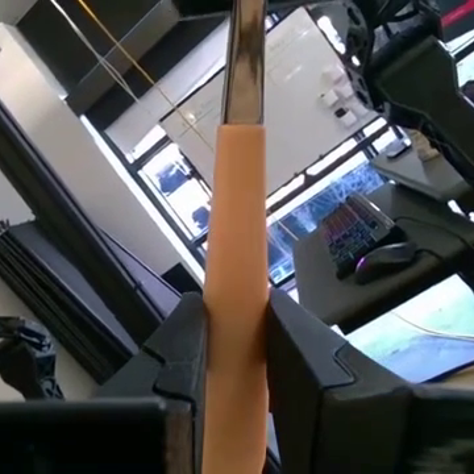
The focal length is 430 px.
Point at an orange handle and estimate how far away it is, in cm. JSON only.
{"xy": [235, 310], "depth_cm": 9.8}
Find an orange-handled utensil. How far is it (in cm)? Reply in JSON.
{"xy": [235, 250], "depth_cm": 10.1}
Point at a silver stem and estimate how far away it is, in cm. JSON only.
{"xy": [246, 54], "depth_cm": 10.1}
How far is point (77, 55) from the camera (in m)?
3.09
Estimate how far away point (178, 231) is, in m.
3.45
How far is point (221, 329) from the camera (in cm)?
9.7
